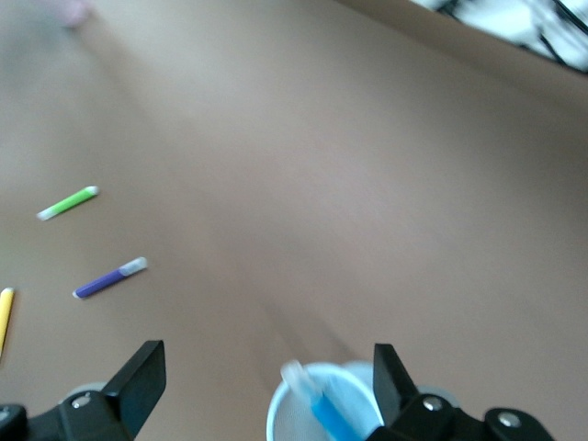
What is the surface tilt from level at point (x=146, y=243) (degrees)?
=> 0
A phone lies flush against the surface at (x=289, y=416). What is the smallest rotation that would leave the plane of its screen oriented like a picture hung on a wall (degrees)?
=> 10
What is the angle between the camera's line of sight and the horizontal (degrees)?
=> 59
